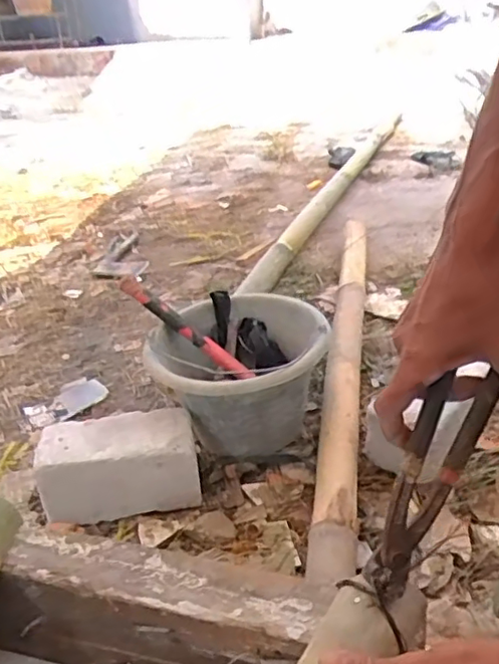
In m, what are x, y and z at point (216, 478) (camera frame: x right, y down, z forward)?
(-0.046, 0.205, 0.864)

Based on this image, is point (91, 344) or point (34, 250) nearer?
point (91, 344)

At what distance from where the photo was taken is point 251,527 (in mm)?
789

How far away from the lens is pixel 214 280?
143.6 cm

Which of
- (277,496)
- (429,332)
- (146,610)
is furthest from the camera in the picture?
(277,496)

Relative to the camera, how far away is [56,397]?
3.513 feet

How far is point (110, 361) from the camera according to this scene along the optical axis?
45.86 inches

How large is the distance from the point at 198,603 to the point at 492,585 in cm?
38.0

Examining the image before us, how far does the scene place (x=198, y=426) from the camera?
2.951 ft

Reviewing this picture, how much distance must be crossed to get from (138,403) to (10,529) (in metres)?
0.54

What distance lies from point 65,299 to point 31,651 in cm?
101.0

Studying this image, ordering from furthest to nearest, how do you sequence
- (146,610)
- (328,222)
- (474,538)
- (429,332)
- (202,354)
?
(328,222)
(202,354)
(474,538)
(146,610)
(429,332)

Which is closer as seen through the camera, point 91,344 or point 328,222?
point 91,344

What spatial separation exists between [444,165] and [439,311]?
6.697 feet

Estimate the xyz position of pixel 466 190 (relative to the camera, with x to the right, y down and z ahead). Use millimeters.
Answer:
(141, -92, 403)

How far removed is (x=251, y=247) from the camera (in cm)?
162.8

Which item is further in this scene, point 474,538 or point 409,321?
point 474,538

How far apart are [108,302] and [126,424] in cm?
62.4

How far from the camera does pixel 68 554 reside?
20.10 inches

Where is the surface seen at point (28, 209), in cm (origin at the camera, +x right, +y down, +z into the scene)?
(-79.2, -43.9, 226.3)

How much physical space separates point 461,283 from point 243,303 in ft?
2.02

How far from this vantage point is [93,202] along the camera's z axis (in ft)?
7.19

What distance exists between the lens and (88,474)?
78.4cm
